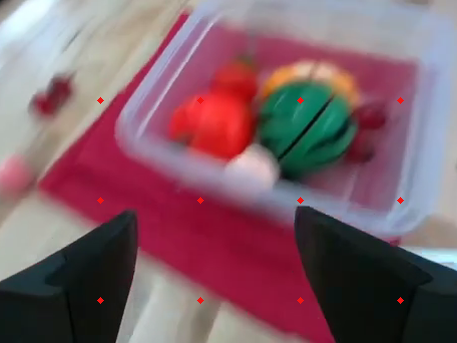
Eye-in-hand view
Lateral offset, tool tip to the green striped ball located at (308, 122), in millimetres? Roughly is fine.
right: 62 mm
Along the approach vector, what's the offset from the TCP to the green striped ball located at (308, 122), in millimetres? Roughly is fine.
about 92 mm
